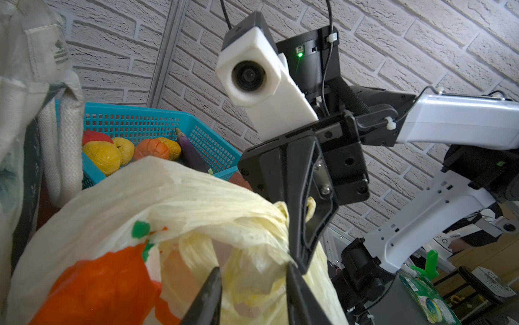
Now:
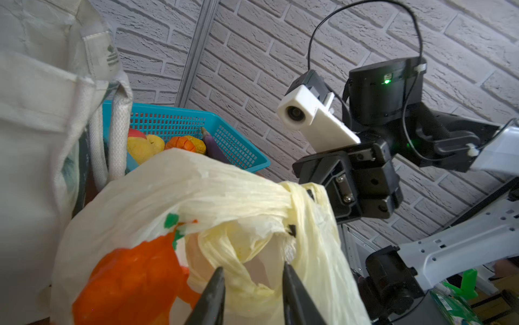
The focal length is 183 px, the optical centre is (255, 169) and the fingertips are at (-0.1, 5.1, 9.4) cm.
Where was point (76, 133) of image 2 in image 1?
[5, 145]
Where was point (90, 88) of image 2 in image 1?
[19, 92]
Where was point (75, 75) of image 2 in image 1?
[1, 77]
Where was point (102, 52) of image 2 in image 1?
[49, 48]
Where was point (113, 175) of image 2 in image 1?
[66, 186]
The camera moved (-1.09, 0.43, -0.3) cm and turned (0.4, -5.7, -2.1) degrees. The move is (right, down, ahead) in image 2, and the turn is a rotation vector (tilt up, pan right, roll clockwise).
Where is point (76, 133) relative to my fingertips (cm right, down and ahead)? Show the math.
In image 1: (5, 145)
Lens distortion: small
Corrected for the turn = (5, 145) rotated by (-0.4, 5.7, 2.1) degrees = (52, 141)
Disparity in x = 52 - 76 = -24 px
Pixels from centre = 52 - 255 = -203 px
Depth = (focal length * move right - pixels from centre * move ahead) / disparity = (183 * (-1.09) - (-203) * (-0.3)) / (-24) = (-199.47 - 60.9) / (-24) = -260.37 / (-24) = 10.8 cm
Right of the camera = (x - centre x) * depth / focal length = (76 - 255) * 10.8 / 183 = -10.6 cm
Down from the camera = (y - centre y) * depth / focal length = (133 - 169) * 10.8 / 183 = -2.1 cm
Offset = (right, down, depth) - fingertips = (-10.6, -2.1, 10.8) - (-0.1, 5.1, 9.4) = (-10.5, -7.2, 1.4) cm
Between the fingers? no
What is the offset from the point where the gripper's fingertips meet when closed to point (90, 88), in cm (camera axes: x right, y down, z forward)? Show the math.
In image 1: (19, 92)
Lens distortion: small
Corrected for the turn = (19, 92) rotated by (-0.4, 5.7, 2.1) degrees = (65, 94)
Disparity in x = 65 - 90 = -25 px
Pixels from centre = 65 - 255 = -190 px
Depth = (focal length * move right - pixels from centre * move ahead) / disparity = (183 * (-1.09) - (-190) * (-0.3)) / (-25) = (-199.47 - 57) / (-25) = -256.47 / (-25) = 10.3 cm
Right of the camera: about -9.3 cm
Down from the camera: about -4.2 cm
Offset = (right, down, depth) - fingertips = (-9.3, -4.2, 10.3) - (-0.1, 5.1, 9.4) = (-9.2, -9.3, 0.9) cm
Between the fingers? no
